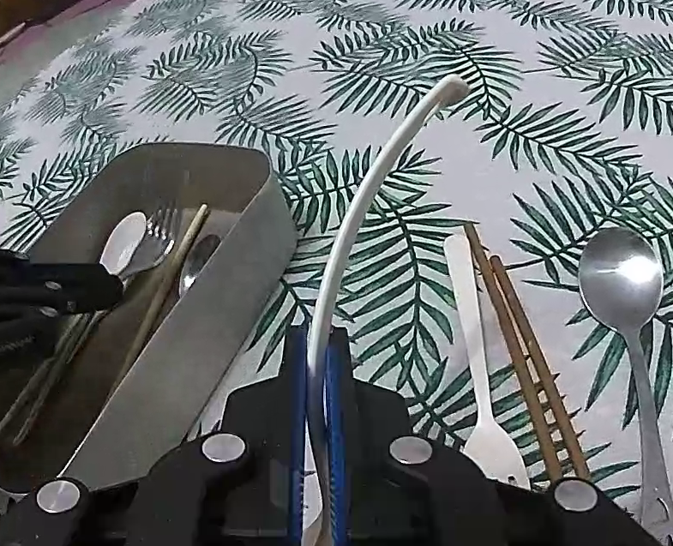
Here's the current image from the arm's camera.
the white plastic fork at <469, 322> camera depth = 9 inches
distance the white plastic fork at <469, 322> to the metal spoon at <621, 276> = 3 inches
sensor-to-tray at <232, 254> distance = 9 inches
the metal spoon at <621, 276> z distance from camera = 8 inches
the spot at <36, 94> distance from lens = 24 inches
the spot at <575, 88> distance from viewpoint = 14 inches
the tray at <232, 254> → the spot at <279, 60> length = 12 inches
depth to the spot at <54, 20> = 54 inches
